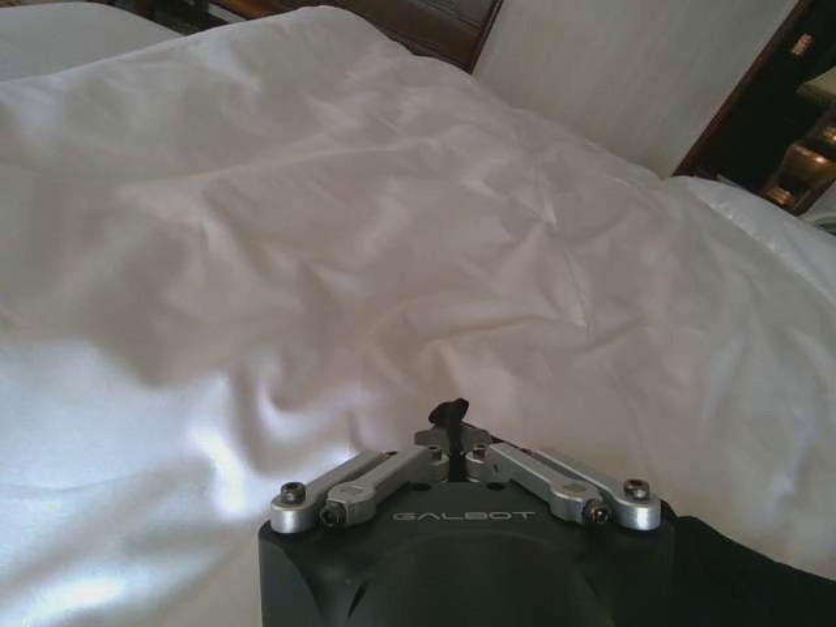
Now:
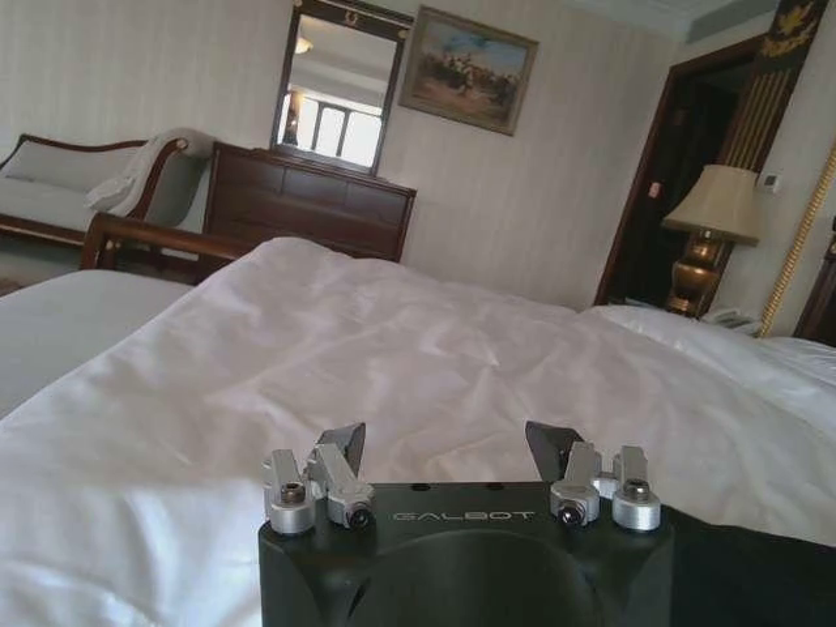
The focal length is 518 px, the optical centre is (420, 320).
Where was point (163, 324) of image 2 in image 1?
[105, 70]
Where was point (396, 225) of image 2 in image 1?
[477, 29]
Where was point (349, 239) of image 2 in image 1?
[418, 36]
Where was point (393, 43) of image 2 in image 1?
out of view
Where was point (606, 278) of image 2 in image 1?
[702, 144]
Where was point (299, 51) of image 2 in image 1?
out of view
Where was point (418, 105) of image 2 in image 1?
out of view
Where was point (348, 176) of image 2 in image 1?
out of view
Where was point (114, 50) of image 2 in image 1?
out of view
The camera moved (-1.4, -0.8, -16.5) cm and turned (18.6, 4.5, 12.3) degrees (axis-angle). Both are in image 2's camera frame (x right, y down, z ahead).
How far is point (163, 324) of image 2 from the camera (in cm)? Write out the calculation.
Match in image 1: (105, 70)
Lens distortion: small
Corrected for the turn = (105, 70) rotated by (-18.6, -4.5, -12.3) degrees = (46, 319)
Shift in x = 46 - 163 = -117 px
Pixels from centre = 46 - 420 = -374 px
Depth = (focal length · move right - pixels from centre · move ahead) / shift = (518 · (-1.4) - (-374) · (-16.5)) / (-117) = (-725.2 - 6171) / (-117) = -6896.2 / (-117) = 58.9 cm
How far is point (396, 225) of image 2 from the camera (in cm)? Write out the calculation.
Match in image 1: (477, 29)
Lens distortion: small
Corrected for the turn = (477, 29) rotated by (-18.6, -4.5, -12.3) degrees = (393, 221)
Shift in y = 221 - 225 = -4 px, too small to triangulate
Depth by eye ≈ 307.0 cm
